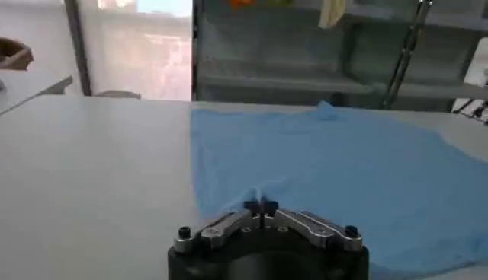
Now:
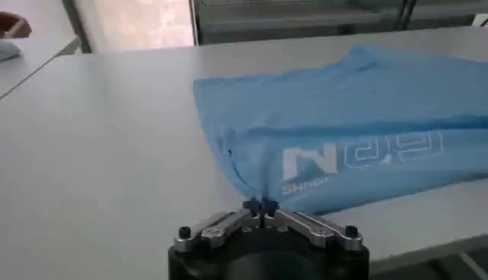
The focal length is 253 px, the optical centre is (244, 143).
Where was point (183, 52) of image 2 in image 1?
[170, 107]
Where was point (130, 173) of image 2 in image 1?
[62, 255]
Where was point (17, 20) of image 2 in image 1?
[21, 48]
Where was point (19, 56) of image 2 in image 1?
[4, 89]
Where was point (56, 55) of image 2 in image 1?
[40, 92]
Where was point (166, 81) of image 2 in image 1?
[142, 137]
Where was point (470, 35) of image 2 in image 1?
[450, 121]
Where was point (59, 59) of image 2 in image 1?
[42, 99]
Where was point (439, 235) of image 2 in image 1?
out of view
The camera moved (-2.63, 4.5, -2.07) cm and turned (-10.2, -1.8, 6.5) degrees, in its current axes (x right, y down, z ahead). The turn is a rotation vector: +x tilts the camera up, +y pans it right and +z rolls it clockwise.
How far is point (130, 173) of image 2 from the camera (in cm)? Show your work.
In image 1: (62, 255)
Lens distortion: small
With the camera's turn undone = (62, 255) rotated by (10.2, 1.8, -6.5) degrees = (95, 220)
Parallax in y = 220 - 173 = 47 px
Pixels from centre = 220 - 143 = 77 px
Depth = (focal length * move down - pixels from centre * move ahead) / parallax = (253 * 4.5 - 77 * (-2.07)) / 47 = (1138.5 - (-159.39)) / 47 = 1297.89 / 47 = 27.6 cm
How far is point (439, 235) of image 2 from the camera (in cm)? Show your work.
In image 1: out of view, so can't triangulate
Estimated depth ≈ 20.6 cm
